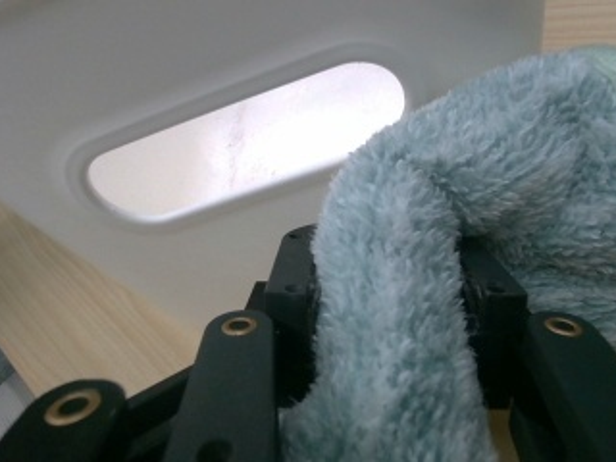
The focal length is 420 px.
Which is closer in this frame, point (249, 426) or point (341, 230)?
point (249, 426)

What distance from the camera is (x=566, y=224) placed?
7.8 cm

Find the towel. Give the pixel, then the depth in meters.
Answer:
(526, 222), 0.081 meters

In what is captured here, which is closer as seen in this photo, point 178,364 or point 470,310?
point 470,310

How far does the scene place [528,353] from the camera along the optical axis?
6.4 cm

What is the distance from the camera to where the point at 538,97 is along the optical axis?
74 millimetres

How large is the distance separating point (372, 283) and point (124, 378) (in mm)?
182

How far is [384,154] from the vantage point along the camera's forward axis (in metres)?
0.080

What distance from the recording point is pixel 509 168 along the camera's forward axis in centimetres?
7.5

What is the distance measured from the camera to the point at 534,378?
0.061m

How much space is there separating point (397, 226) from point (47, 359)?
0.780ft

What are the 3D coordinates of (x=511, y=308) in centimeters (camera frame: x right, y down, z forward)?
(3.5, 1.3, 6.9)

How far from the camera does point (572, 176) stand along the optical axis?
7.5 centimetres

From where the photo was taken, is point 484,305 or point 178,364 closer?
point 484,305

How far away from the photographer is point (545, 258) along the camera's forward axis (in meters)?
0.083

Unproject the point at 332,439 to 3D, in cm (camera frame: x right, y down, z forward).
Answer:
(0.4, 3.1, 6.2)

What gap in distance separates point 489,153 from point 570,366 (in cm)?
3.9

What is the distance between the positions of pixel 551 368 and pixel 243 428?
0.140 feet
